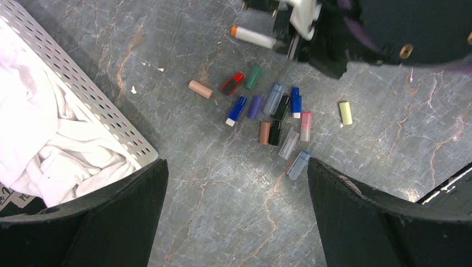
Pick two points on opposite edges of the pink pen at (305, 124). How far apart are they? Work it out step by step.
True size ≈ 3.9 cm
Edge pixels: (305, 141), (306, 112)
Size in the image = √((306 − 305)² + (141 − 112)²) = 29 px
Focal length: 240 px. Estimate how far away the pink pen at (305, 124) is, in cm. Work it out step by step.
Depth = focal length × true size / size in the image = 240 × 3.9 / 29 = 32.3 cm
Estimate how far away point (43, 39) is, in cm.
28.6
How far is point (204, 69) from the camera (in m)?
0.321
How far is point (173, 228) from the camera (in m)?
0.353
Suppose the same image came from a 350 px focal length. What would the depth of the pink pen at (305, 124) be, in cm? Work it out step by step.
Depth = focal length × true size / size in the image = 350 × 3.9 / 29 = 47.1 cm
